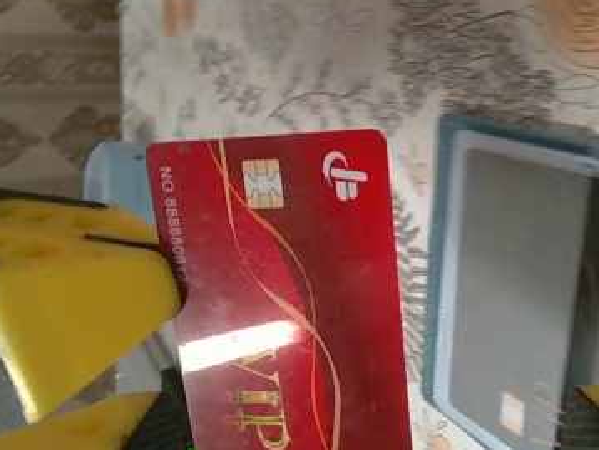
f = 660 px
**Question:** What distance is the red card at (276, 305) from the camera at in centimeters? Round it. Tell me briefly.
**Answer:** Roughly 15 centimeters from the viewpoint.

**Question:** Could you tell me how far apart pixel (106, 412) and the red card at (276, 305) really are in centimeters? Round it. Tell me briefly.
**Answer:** I get 6 centimeters.

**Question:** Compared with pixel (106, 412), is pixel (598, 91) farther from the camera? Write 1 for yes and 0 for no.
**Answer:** 1

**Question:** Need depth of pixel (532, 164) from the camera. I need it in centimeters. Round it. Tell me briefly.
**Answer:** Its depth is about 17 centimeters.

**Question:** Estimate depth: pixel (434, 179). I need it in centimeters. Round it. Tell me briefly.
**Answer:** About 22 centimeters from the camera.

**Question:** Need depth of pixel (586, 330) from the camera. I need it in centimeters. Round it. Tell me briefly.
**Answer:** It's about 16 centimeters away.

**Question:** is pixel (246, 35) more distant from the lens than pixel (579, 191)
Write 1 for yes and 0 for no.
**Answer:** 1

